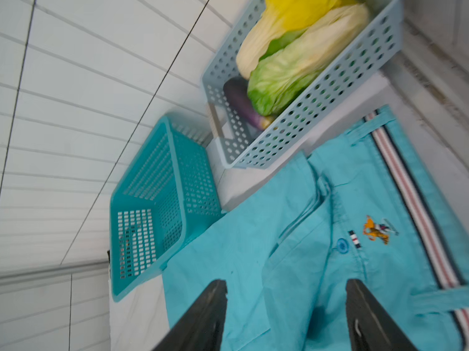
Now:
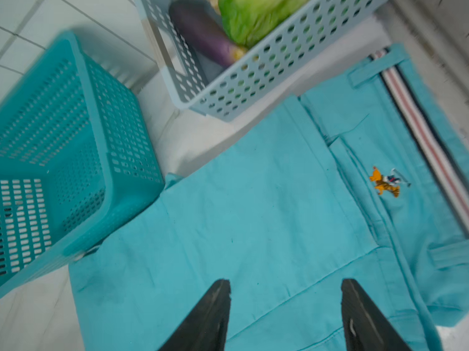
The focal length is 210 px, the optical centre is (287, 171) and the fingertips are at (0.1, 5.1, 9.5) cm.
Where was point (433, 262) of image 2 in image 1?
[411, 307]
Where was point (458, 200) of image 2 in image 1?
[434, 252]
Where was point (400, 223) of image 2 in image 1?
[389, 268]
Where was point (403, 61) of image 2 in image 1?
[390, 121]
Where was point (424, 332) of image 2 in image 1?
out of view
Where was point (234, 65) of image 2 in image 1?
[262, 133]
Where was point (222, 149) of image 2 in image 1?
[253, 191]
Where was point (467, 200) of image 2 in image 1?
[441, 253]
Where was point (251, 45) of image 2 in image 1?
[275, 115]
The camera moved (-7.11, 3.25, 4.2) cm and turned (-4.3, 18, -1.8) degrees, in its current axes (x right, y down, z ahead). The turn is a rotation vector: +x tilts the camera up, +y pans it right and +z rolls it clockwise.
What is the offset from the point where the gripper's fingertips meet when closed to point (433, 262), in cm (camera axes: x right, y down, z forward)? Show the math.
Match in image 1: (411, 307)
Lens distortion: small
With the camera's turn undone = (411, 307) rotated by (4.3, -18, 1.8) degrees = (327, 274)
Parallax in x = 327 - 433 = -106 px
Pixels from centre = 327 - 287 = 40 px
Depth = (focal length * move right - pixels from centre * move ahead) / parallax = (210 * (-7.11) - 40 * 4.2) / (-106) = (-1493.1 - 168) / (-106) = -1661.1 / (-106) = 15.7 cm
Right of the camera: about 11.0 cm
Down from the camera: about 6.4 cm
From the fingertips = (right, down, depth) - fingertips = (11.0, 6.4, 15.7) - (0.1, 5.1, 9.5) = (10.9, 1.3, 6.2) cm
Between the fingers? no
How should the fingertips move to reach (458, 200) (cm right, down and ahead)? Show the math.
Match in image 1: (434, 252)
Lens distortion: small
With the camera's turn undone = (434, 252) rotated by (4.3, -18, 1.8) degrees = (347, 227)
Parallax in x = 347 - 458 = -111 px
Pixels from centre = 347 - 287 = 60 px
Depth = (focal length * move right - pixels from centre * move ahead) / parallax = (210 * (-7.11) - 60 * 4.2) / (-111) = (-1493.1 - 252) / (-111) = -1745.1 / (-111) = 15.7 cm
Right of the camera = (x - centre x) * depth / focal length = (458 - 287) * 15.7 / 210 = 12.8 cm
Down from the camera = (y - centre y) * depth / focal length = (200 - 171) * 15.7 / 210 = 2.2 cm
From the fingertips = (right, down, depth) - fingertips = (12.8, 2.2, 15.7) - (0.1, 5.1, 9.5) = (12.7, -2.9, 6.2) cm
Between the fingers? no
